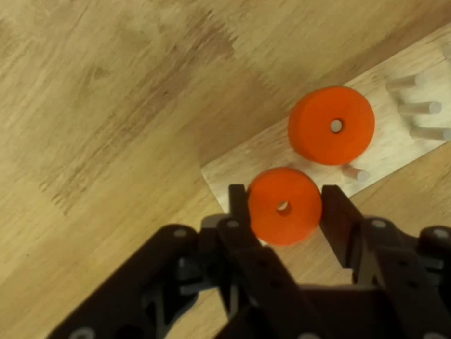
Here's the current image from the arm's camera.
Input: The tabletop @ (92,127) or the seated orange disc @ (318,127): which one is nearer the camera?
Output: The seated orange disc.
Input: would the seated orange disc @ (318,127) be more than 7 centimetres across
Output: No.
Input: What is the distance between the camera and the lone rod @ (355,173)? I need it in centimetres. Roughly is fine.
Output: Approx. 18 centimetres.
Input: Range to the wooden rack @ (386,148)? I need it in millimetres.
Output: Approx. 193 millimetres.
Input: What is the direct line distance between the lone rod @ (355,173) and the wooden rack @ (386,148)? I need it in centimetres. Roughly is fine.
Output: Approx. 3 centimetres.
